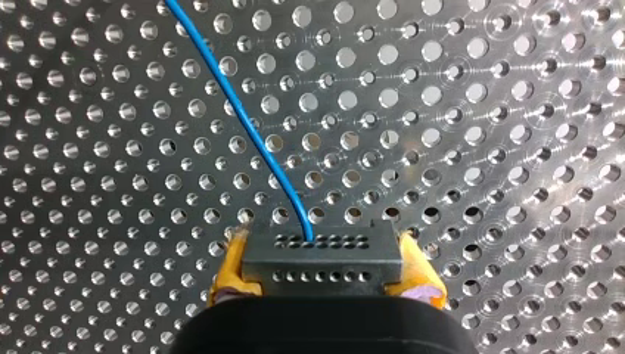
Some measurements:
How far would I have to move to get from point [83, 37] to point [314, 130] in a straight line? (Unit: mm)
132 mm
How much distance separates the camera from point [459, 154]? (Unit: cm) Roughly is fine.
22 cm
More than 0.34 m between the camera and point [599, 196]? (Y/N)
N
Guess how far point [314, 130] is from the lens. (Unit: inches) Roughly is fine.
9 in
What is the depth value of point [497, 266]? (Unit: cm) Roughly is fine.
23 cm
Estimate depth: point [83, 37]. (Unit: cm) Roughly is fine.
24 cm
